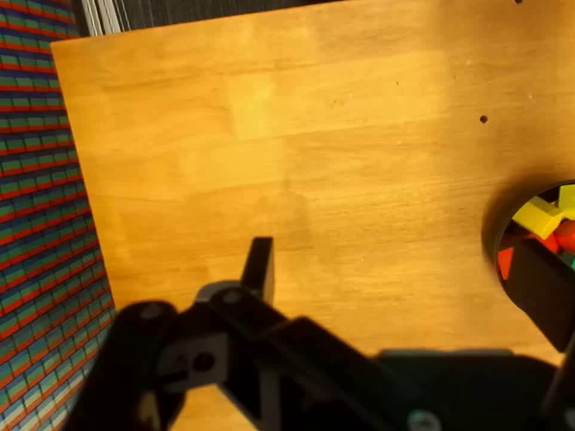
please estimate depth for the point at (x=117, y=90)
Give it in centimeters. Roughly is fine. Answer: 57 centimeters.
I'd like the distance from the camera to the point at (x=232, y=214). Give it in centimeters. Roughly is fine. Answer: About 59 centimeters.
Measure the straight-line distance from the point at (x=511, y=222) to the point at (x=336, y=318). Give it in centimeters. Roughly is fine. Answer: My estimate is 26 centimeters.
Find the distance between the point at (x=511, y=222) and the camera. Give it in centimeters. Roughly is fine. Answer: I'd estimate 53 centimeters.
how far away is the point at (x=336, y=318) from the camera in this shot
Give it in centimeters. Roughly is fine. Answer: Close to 60 centimeters.
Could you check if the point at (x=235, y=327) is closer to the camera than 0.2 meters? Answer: yes
